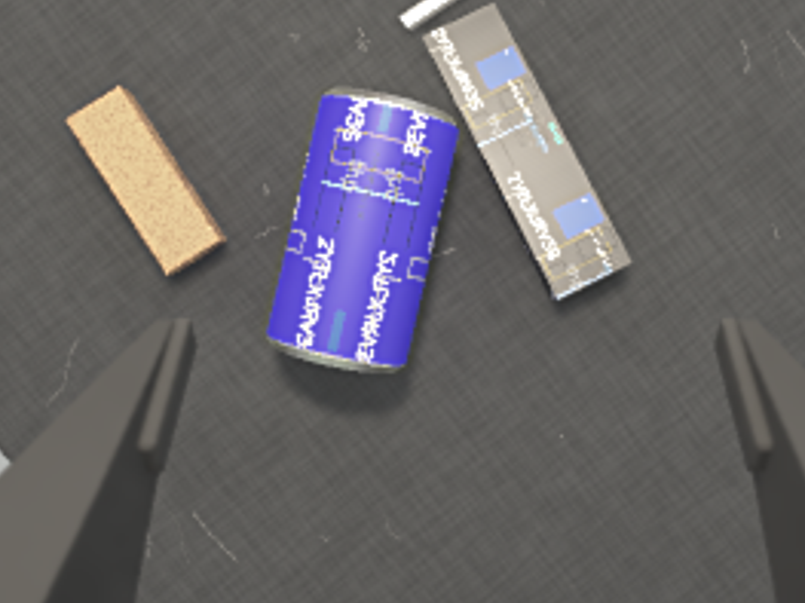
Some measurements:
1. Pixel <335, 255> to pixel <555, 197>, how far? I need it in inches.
4.6
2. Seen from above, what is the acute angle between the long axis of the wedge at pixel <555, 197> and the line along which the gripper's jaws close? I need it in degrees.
64
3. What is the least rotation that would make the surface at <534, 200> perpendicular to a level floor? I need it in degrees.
80
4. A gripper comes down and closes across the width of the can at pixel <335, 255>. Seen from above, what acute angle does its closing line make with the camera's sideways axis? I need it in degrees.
11
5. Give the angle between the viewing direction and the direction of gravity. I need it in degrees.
3
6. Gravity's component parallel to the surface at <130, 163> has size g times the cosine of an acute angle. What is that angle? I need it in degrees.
90
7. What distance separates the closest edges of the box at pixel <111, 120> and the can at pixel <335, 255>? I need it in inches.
1.4
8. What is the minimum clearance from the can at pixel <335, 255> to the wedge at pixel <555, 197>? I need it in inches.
0.5
